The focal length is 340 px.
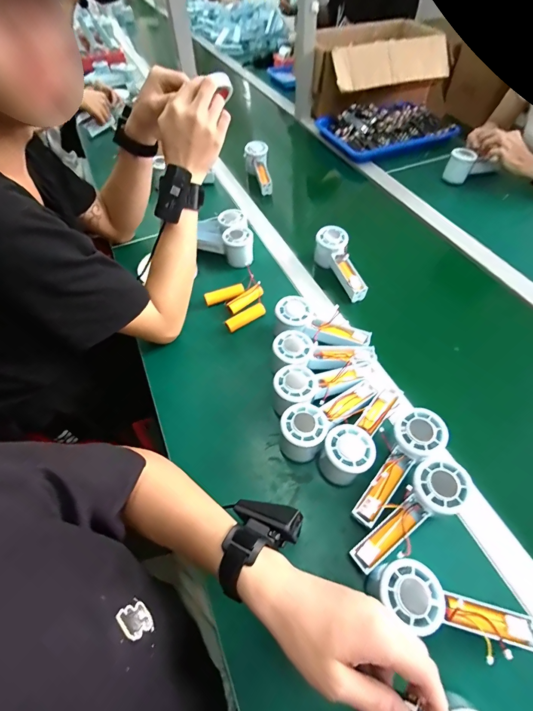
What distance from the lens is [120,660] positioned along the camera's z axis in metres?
0.21

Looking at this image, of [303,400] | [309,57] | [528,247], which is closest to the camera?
[303,400]

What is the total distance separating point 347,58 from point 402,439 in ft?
3.46

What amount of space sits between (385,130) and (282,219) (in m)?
0.94

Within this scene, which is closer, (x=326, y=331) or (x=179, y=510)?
(x=179, y=510)

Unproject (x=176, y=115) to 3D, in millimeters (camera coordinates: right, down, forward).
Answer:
(-118, -313, 444)

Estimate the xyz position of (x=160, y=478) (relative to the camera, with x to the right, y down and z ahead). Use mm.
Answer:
(-114, 132, 365)

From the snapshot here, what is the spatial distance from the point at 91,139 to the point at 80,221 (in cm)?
64.5

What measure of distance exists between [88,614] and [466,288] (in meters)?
1.01

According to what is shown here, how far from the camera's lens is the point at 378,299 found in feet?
3.47

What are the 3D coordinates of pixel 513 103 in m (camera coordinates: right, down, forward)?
(0.699, -0.712, 0.962)

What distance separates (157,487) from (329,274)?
509 mm

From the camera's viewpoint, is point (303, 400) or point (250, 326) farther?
point (250, 326)

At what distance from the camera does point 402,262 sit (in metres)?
1.00

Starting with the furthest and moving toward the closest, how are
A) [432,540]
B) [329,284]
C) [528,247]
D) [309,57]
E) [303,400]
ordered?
[309,57]
[528,247]
[329,284]
[432,540]
[303,400]

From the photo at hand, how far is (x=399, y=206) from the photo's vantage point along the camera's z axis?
973 mm

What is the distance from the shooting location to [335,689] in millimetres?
244

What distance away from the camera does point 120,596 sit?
0.800 feet

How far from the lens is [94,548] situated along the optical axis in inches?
10.02

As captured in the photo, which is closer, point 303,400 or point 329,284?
point 303,400

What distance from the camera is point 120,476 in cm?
33.9

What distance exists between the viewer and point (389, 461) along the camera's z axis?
0.41 m

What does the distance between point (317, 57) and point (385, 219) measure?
0.49m
